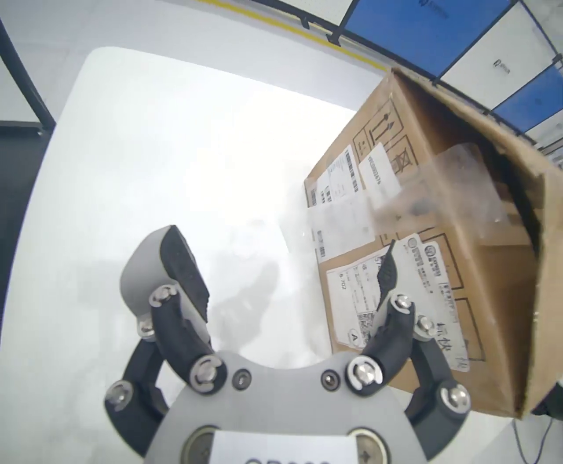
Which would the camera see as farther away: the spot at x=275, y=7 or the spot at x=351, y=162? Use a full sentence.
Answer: Comparing how far the spot at x=275, y=7 and the spot at x=351, y=162 are from the camera, the farther is the spot at x=275, y=7.
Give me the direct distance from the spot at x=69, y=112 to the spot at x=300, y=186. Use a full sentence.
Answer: The distance of the spot at x=69, y=112 from the spot at x=300, y=186 is about 28.0 cm.
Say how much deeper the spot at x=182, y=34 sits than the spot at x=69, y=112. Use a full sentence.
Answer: Relative to the camera, the spot at x=182, y=34 is deeper than the spot at x=69, y=112 by 104.4 cm.
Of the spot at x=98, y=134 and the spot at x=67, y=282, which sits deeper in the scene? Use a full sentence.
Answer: As for the spot at x=98, y=134 and the spot at x=67, y=282, the farther away is the spot at x=98, y=134.
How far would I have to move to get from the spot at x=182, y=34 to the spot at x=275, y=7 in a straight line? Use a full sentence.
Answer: From the spot at x=182, y=34 to the spot at x=275, y=7 it is 100.9 cm.
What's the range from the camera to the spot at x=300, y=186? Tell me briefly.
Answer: The spot at x=300, y=186 sits 29.4 cm from the camera.
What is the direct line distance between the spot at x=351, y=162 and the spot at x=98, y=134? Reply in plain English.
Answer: Straight-line distance, the spot at x=351, y=162 to the spot at x=98, y=134: 27.2 cm.
